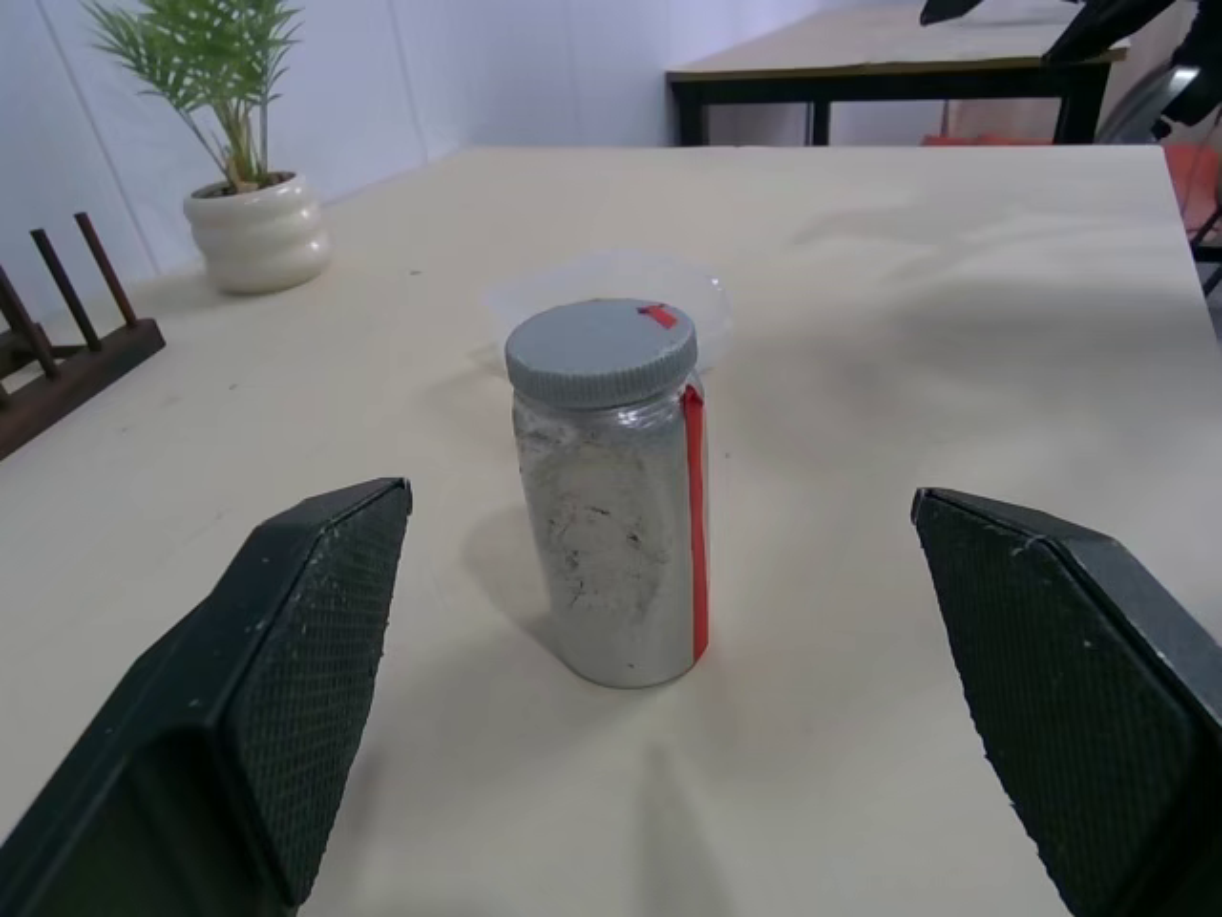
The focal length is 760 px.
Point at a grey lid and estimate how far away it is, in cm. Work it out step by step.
Pixel: (592, 354)
Edge pixels: (506, 354), (695, 354)
Span in pixels = 695 − 506 = 189 px
Actual span ≈ 4.3 cm
Distance = focal length × actual span / span in pixels = 760 × 4.3 / 189 = 17.3 cm
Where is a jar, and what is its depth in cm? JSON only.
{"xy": [608, 396], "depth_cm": 16.5}
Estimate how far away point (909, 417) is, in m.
0.313
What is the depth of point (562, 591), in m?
0.197
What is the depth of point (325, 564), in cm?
7.4
